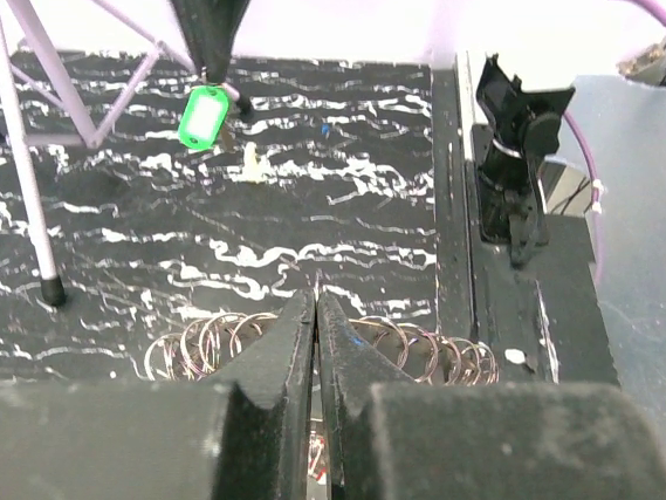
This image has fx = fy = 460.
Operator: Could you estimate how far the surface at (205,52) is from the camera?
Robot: 10 inches.
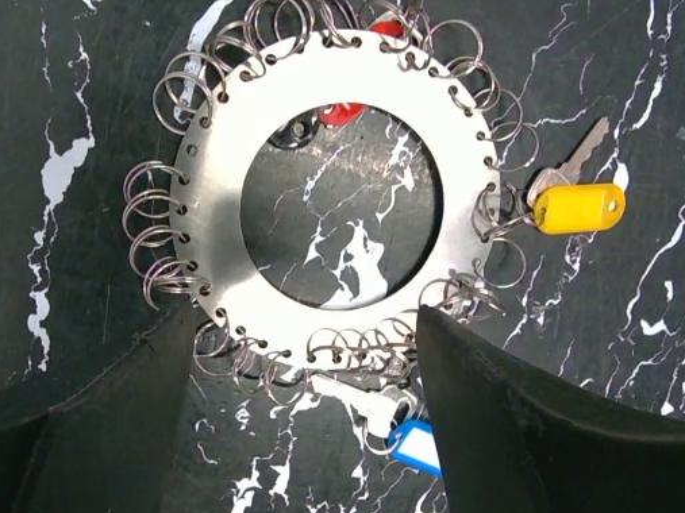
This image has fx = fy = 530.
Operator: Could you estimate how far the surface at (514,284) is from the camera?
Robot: 9 inches.
